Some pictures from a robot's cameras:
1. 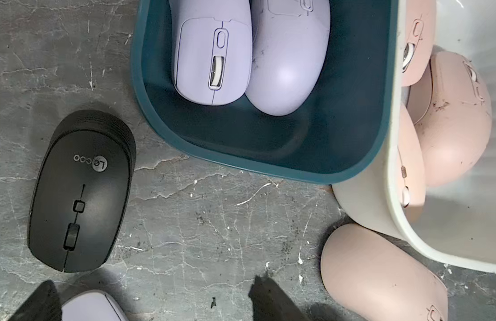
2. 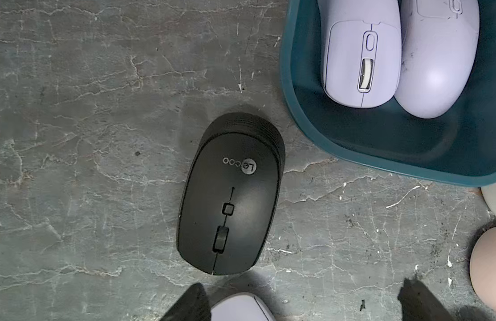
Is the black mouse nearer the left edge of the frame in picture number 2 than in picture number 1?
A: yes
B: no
B
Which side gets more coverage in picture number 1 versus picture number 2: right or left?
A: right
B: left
A
